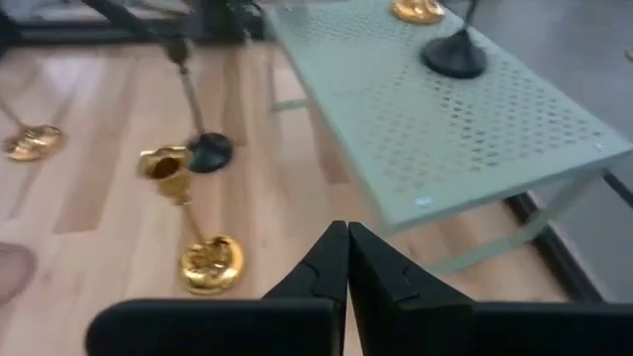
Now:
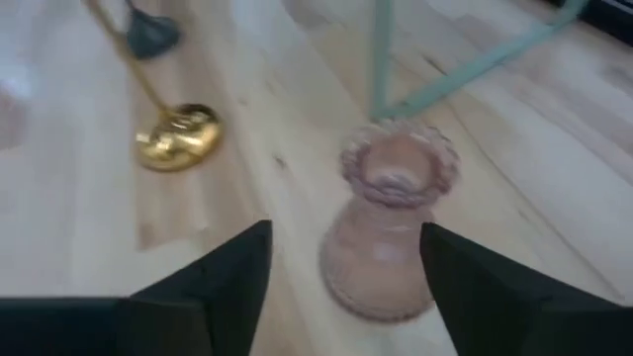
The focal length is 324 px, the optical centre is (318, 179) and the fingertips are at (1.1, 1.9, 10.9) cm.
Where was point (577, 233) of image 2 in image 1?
out of view
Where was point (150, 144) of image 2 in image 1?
[187, 270]
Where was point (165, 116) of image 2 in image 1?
[202, 250]
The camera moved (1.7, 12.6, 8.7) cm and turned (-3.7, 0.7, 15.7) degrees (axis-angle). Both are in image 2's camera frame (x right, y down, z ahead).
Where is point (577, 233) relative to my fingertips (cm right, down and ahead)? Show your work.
Same point in image 1: out of view, so can't triangulate
Estimated depth ~ 17.8 cm
Right of the camera ~ 14.4 cm
Down from the camera ~ 3.0 cm
Offset = (right, down, depth) - fingertips = (14.4, 3.0, 17.8) - (1.1, 1.9, 10.9) = (13.3, 1.1, 6.9) cm
Is that point where the fingertips would close? no
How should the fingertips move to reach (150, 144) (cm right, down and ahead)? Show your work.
Same point in image 1: (187, 270)
Lens distortion: small
With the camera's turn undone = (187, 270) rotated by (3.7, -0.7, -15.7) degrees = (211, 280)
Shift in y = 280 - 144 = 136 px
Pixels from centre = 280 - 179 = 101 px
Depth = (focal length * move down - pixels from centre * move ahead) / shift = (324 * 12.6 - 101 * 8.7) / 136 = (4082.4 - 878.7) / 136 = 3203.7 / 136 = 23.6 cm
Right of the camera = (x - centre x) * depth / focal length = (150 - 318) * 23.6 / 324 = -12.2 cm
Down from the camera = (y - centre y) * depth / focal length = (144 - 179) * 23.6 / 324 = -2.5 cm
Offset = (right, down, depth) - fingertips = (-12.2, -2.5, 23.6) - (1.1, 1.9, 10.9) = (-13.3, -4.4, 12.7) cm
Is that point where the fingertips would close? no
